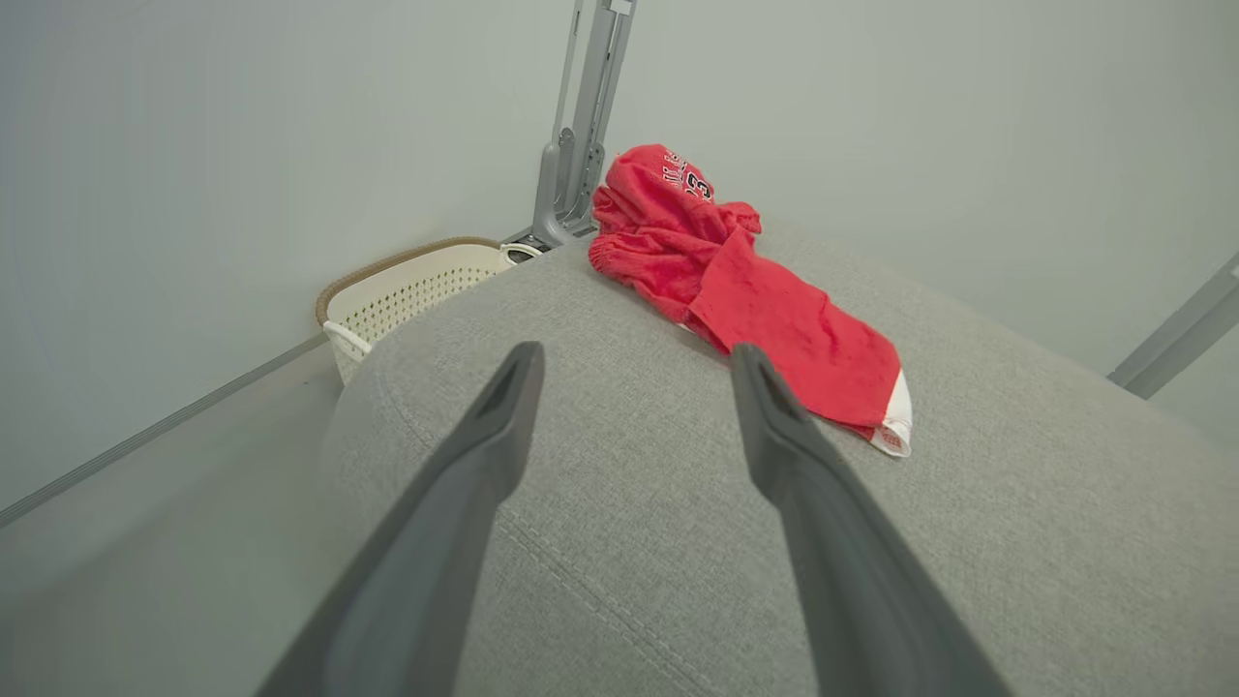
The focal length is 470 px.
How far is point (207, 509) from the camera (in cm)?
46.0
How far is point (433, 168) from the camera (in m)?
0.65
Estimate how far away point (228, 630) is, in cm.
38.7
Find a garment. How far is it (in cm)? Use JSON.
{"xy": [765, 310], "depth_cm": 29.9}
